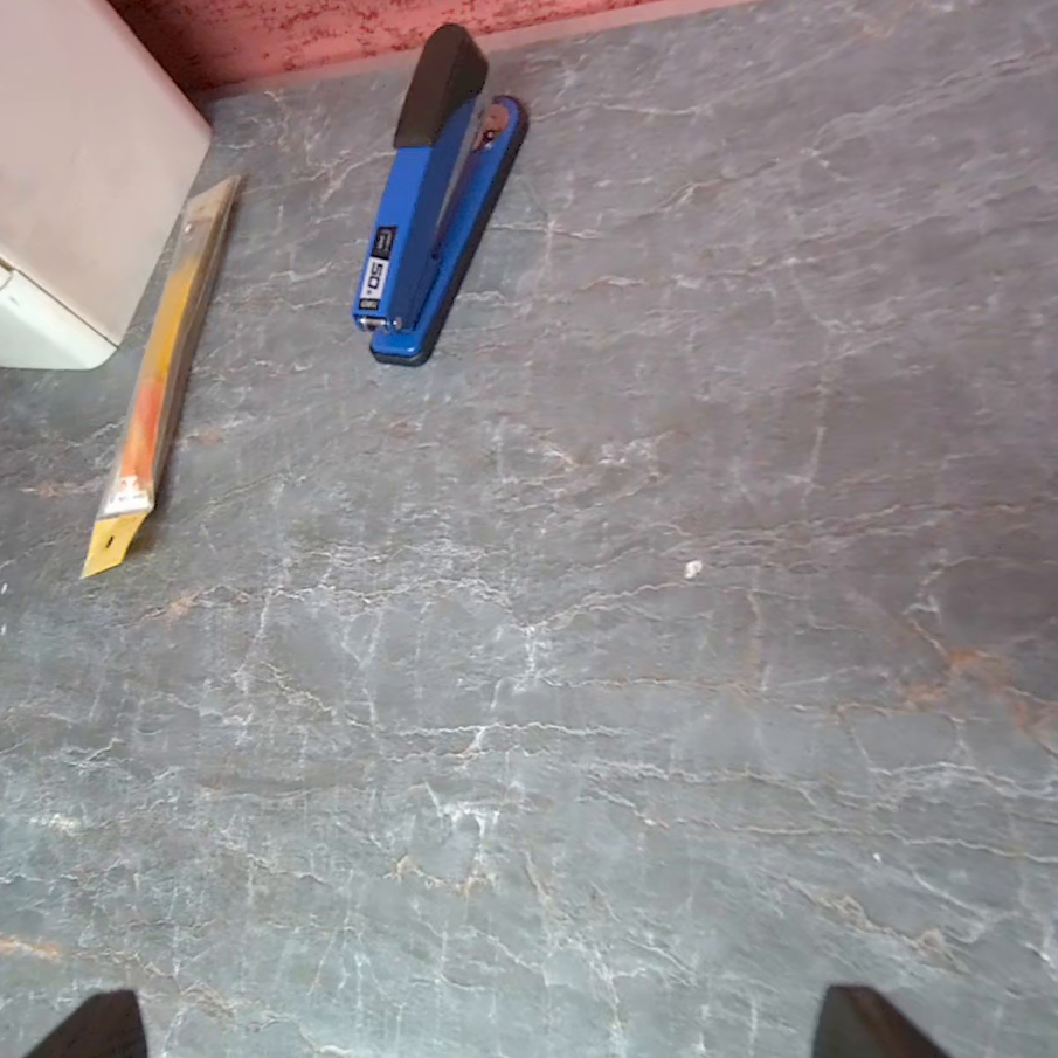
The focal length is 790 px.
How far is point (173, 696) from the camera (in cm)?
40.6
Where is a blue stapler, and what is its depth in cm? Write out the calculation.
Location: (462, 133)
Endpoints: (387, 182), (488, 218)
Apparent size = √((488 − 387)² + (218 − 182)²) = 107 px
True size ≈ 5.7 cm
Distance = focal length × true size / apparent size = 790 × 5.7 / 107 = 42.1 cm
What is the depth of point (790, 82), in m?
0.362
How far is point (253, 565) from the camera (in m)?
0.411
